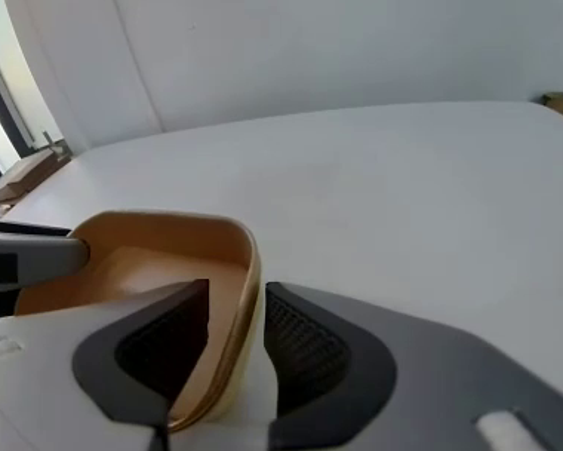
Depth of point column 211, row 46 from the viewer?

34.4 cm.

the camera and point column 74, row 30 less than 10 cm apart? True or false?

False.

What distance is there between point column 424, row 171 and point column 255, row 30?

38.6 cm.

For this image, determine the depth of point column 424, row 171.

21.7 cm.

